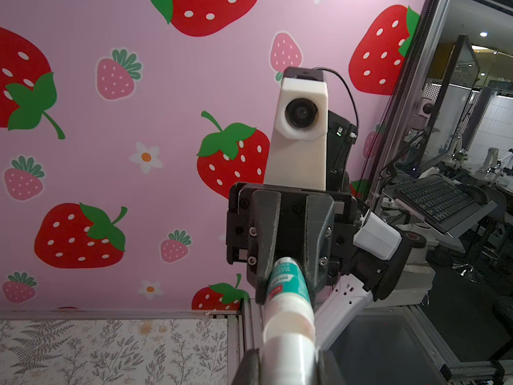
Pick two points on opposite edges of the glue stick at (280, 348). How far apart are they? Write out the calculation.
Physical size ~ 1.6 cm
Endpoints: (262, 347), (315, 350)
Apparent size = sqrt((315 - 262)**2 + (350 - 347)**2) = 53 px
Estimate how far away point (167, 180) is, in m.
0.615
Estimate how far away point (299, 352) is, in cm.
8.2
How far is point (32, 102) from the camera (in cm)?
51.1
